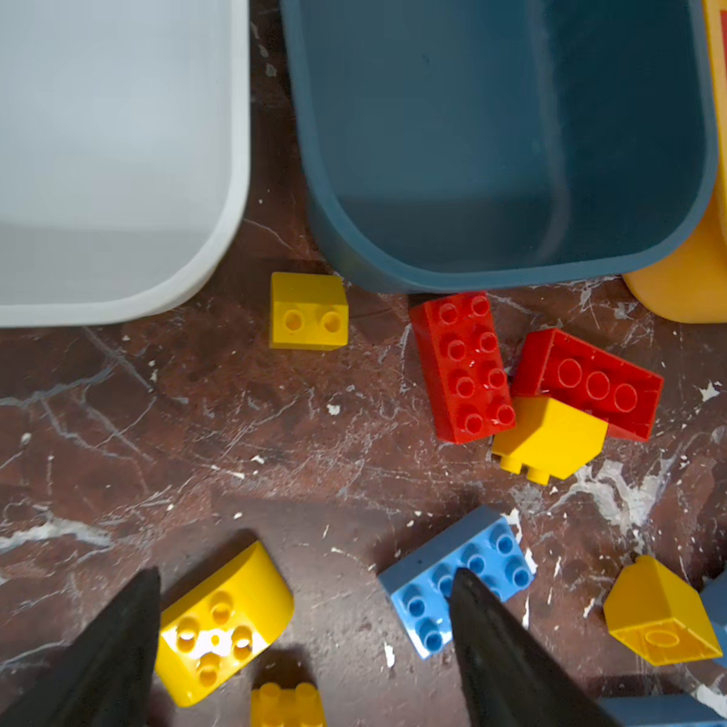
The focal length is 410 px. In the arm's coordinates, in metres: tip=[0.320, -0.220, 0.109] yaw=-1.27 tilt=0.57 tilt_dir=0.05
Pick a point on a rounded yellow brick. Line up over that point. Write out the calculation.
Rounded yellow brick: at (222, 623)
Spot straight below the gripper: (265, 496)
Gap right in the image ≈ -0.019 m
Gap up in the image ≈ -0.042 m
Image right, in the arm's axes = (cos(yaw), sin(yaw)) = (cos(-1.27), sin(-1.27)) = (0.296, -0.955)
Image up, in the arm's axes = (-sin(yaw), cos(yaw)) = (0.955, 0.296)
Move = gap right * image right + gap up * image up = -0.019 * (0.296, -0.955) + (-0.042) * (0.955, 0.296) = (-0.046, 0.006) m
Target = tip + move = (0.320, -0.220) + (-0.046, 0.006) = (0.274, -0.214) m
Distance to move = sqrt((-0.046)^2 + 0.006^2) = 0.046 m
Lined up before moving (within 0.02 m)? 0.046 >= 0.02, so no
